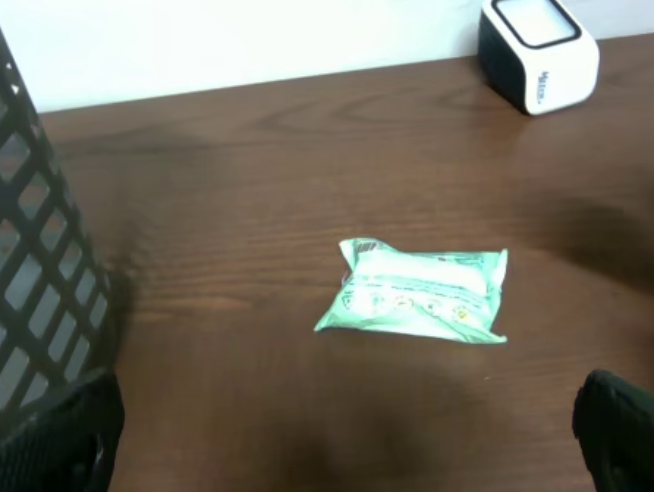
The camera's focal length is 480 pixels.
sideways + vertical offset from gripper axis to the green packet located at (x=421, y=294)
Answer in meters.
right: 0.050 m, down: 0.108 m

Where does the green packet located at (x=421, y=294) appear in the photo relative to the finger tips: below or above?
above

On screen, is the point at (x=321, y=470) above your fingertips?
no

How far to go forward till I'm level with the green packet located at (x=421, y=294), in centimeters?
roughly 19.6 cm

